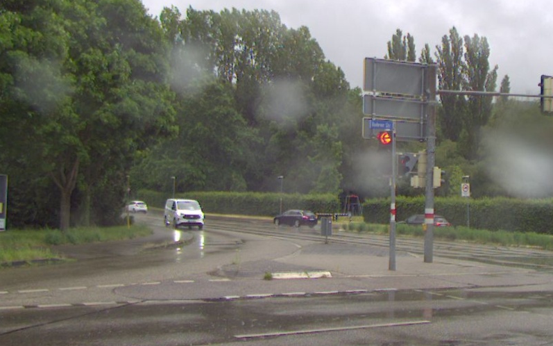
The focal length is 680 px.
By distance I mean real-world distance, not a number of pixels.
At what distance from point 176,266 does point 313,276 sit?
353 centimetres

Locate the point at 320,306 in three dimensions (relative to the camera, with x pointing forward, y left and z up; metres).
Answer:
(10.28, -0.67, -1.96)

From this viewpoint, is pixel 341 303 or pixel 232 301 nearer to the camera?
pixel 341 303

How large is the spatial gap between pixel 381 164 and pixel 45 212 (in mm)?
30139

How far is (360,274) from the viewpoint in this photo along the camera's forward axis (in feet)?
49.6

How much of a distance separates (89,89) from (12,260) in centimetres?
1161

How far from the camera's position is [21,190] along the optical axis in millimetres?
41936

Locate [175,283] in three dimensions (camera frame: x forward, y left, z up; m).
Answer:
(13.02, 1.90, -2.03)

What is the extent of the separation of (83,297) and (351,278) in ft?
19.0

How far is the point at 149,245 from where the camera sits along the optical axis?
83.2 feet

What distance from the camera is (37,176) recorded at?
38.8m

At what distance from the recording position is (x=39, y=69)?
906 inches

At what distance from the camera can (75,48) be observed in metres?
33.3

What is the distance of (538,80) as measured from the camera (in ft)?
77.7

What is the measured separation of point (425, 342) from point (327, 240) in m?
6.85

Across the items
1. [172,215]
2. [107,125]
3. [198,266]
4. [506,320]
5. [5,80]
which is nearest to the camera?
[506,320]

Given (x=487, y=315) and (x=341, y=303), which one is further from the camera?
(x=341, y=303)

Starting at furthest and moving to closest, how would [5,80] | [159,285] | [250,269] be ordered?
[5,80], [250,269], [159,285]

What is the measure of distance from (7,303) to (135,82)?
20.2 metres

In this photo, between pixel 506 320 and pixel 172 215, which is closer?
pixel 506 320

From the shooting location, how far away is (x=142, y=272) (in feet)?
49.4

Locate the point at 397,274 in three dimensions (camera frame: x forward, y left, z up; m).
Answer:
(15.55, -2.79, -2.26)

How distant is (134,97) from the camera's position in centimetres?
2922
